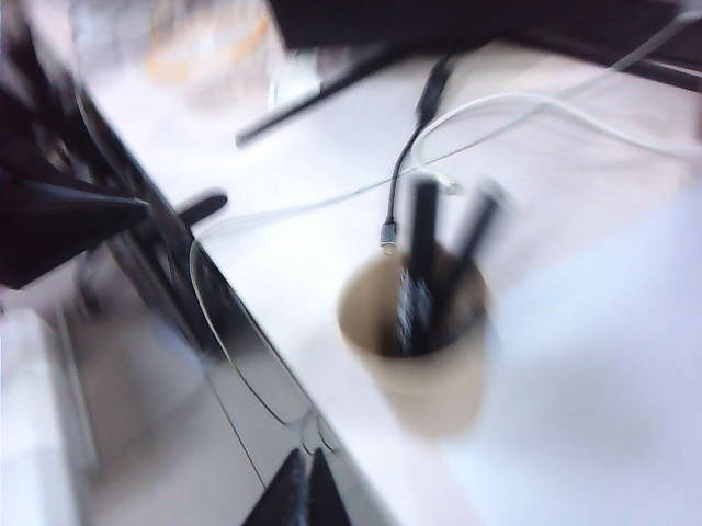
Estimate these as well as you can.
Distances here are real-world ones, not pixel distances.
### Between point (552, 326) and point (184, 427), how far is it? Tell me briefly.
Close to 44.9 inches.

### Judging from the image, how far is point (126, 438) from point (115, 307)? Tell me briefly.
20.5 inches

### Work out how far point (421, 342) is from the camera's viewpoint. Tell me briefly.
9.7 inches.

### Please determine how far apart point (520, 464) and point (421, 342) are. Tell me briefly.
About 3.3 inches.

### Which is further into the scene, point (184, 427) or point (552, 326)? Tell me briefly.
Farther: point (184, 427)

